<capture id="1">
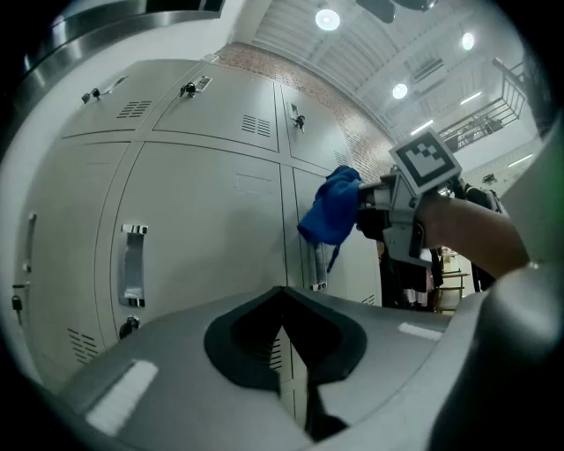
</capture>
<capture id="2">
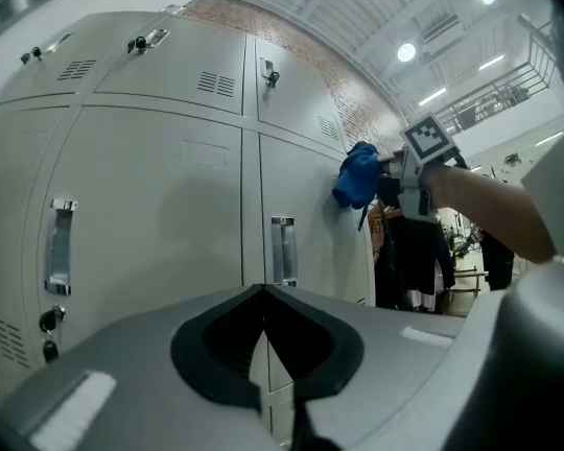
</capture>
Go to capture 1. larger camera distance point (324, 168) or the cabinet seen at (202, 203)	Point (324, 168).
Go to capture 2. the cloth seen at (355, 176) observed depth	0.268 m.
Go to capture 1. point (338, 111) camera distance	2.276 m.
